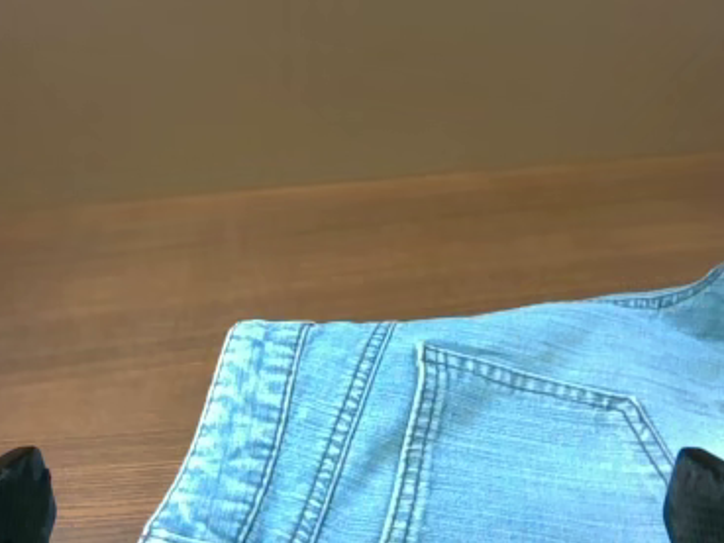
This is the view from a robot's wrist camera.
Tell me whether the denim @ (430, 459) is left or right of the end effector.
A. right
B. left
A.
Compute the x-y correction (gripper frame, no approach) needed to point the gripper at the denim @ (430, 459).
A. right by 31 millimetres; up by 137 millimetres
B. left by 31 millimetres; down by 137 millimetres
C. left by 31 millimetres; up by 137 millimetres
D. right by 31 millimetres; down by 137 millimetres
D.
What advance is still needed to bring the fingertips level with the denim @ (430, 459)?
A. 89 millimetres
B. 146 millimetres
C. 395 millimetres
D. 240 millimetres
B.
